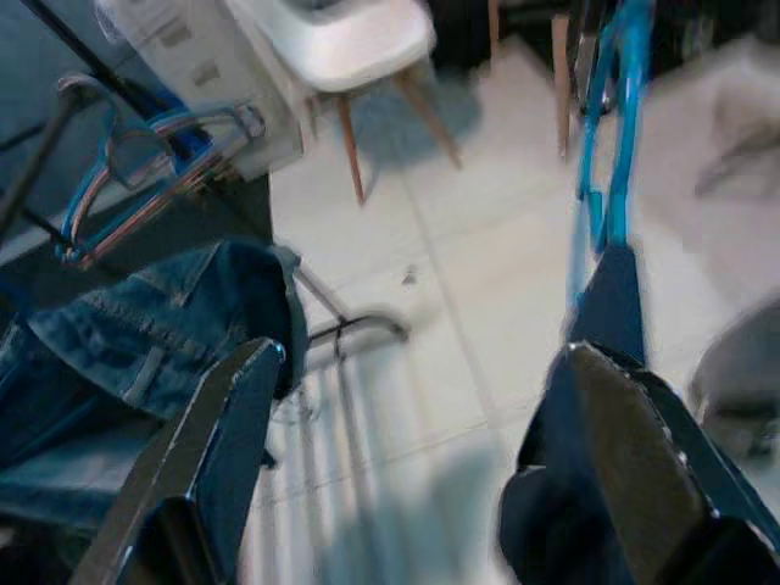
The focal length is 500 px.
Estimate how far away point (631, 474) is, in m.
0.08
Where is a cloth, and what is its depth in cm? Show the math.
Position in the image: (141, 338)
Edge pixels: (58, 357), (303, 309)
Apparent size = sqrt((303 - 58)**2 + (357 - 309)**2) = 250 px
Real size ~ 25.3 cm
Depth = focal length * real size / apparent size = 500 * 25.3 / 250 = 50.6 cm
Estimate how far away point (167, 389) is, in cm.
49.5
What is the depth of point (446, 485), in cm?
97.1
